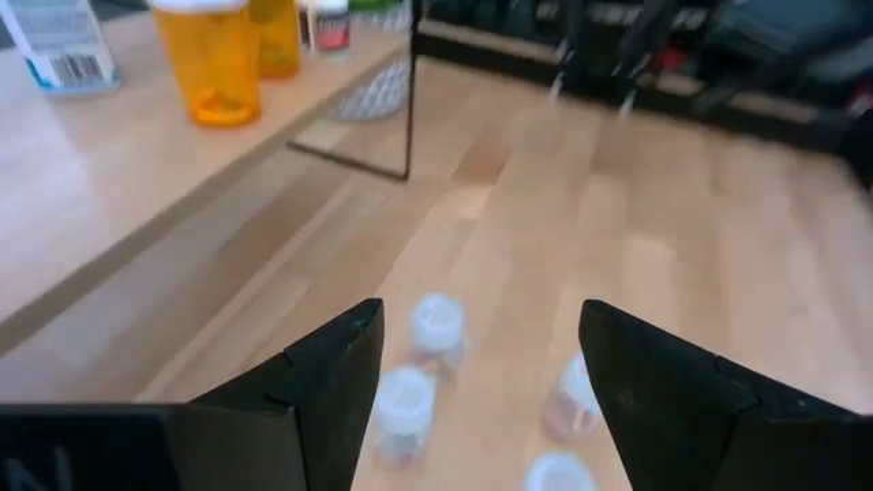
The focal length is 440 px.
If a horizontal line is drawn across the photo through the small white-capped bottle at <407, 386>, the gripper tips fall above it.
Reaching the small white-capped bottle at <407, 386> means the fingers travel 1 in to the left, 4 in down and 4 in forward.
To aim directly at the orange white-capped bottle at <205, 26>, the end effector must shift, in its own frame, up.
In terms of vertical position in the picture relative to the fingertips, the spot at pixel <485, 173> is further up.
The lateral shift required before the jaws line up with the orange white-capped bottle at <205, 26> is 5 in to the left.
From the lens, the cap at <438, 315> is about 11 in away.
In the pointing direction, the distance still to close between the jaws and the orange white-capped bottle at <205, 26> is 5 in.
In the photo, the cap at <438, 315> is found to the left of the gripper.
